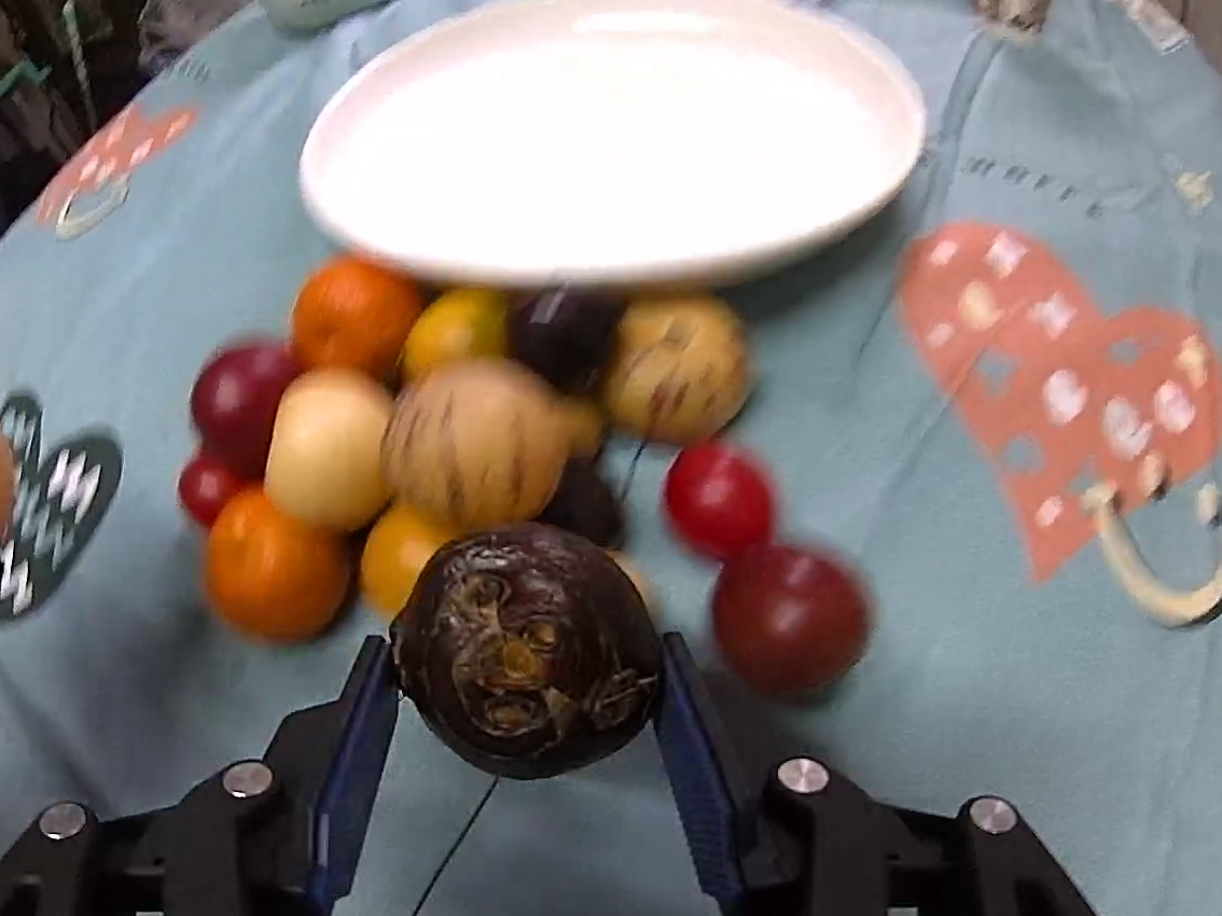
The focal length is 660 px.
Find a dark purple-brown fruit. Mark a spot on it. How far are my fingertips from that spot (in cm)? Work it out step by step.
Where the fingertips would meet: pixel (534, 667), depth: about 12.9 cm
Dark purple-brown fruit: pixel (525, 648), depth: about 10.2 cm
Forward = object depth - fingertip depth = 10.2 - 12.9 = -2.7 cm
Right of the fingertips: about -0.2 cm
Down from the fingertips: about -1.1 cm
Straight-line distance = sqrt(forward^2 + right^2 + down^2) = sqrt((-2.7)^2 + (-0.2)^2 + (-1.1)^2) = 2.9 cm
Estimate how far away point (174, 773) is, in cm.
17.0
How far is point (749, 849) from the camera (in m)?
0.068
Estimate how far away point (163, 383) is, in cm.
24.9
